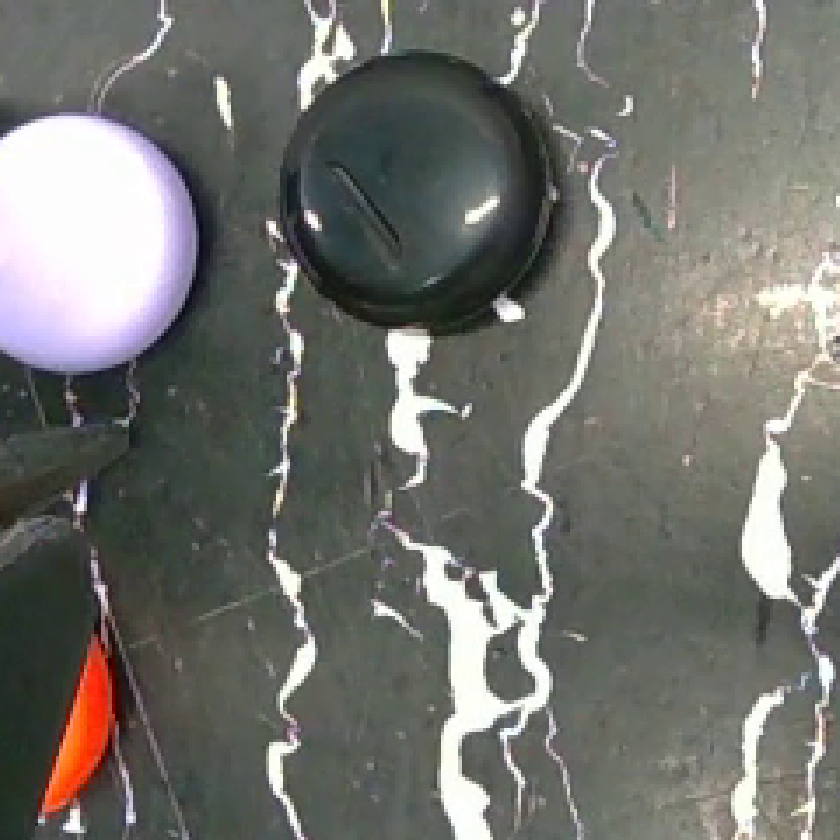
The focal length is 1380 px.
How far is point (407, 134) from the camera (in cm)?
23.6
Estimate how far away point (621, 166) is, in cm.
24.8
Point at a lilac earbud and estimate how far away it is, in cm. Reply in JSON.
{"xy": [78, 222], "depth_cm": 25.4}
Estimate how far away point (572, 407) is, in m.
0.25
